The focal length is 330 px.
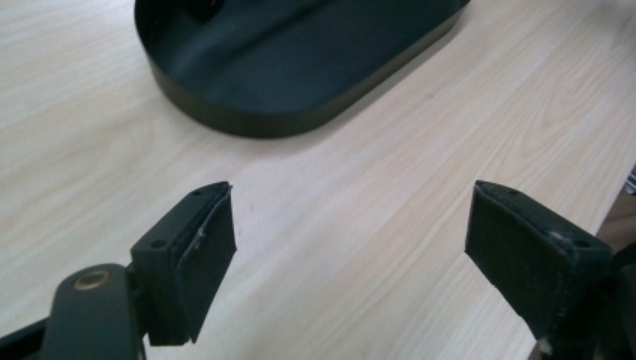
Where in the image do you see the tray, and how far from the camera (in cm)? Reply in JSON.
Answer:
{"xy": [299, 68], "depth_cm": 23.6}

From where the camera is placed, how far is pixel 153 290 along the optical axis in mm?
66

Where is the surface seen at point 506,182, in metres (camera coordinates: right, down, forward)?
(0.133, 0.001, 0.229)

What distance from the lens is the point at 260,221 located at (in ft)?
0.611

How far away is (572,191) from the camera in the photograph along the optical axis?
237 mm

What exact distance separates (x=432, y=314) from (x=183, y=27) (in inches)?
9.79

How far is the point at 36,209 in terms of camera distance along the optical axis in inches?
6.57

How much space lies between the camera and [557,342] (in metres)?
0.068

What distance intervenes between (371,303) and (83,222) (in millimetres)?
159

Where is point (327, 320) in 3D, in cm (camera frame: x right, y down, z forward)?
(0.5, 7.4, 17.2)

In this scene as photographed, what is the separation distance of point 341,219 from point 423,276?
0.059 meters

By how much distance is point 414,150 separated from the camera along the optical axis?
0.226 metres

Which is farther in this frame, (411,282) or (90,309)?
(411,282)

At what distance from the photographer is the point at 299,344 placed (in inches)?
6.48

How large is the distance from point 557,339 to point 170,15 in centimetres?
27.1

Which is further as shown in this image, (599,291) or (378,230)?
(378,230)

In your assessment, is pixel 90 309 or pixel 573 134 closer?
pixel 90 309

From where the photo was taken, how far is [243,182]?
0.194 metres
